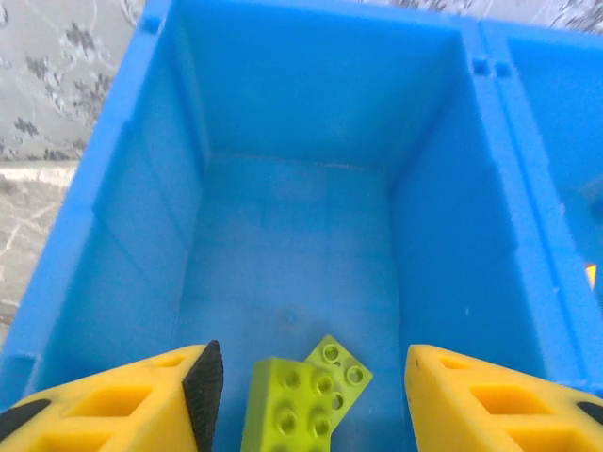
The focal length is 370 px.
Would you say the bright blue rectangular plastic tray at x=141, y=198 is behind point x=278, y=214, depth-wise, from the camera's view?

no

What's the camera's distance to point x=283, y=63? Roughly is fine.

approx. 7 inches

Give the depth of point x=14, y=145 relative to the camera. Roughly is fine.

approx. 10 inches

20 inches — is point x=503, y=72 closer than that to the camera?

yes

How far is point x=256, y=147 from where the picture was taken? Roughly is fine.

approx. 10 inches

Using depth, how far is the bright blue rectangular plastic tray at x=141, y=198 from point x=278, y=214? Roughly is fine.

approx. 4 inches

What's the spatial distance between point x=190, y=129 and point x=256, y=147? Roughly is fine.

approx. 2 inches

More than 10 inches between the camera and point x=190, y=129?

no

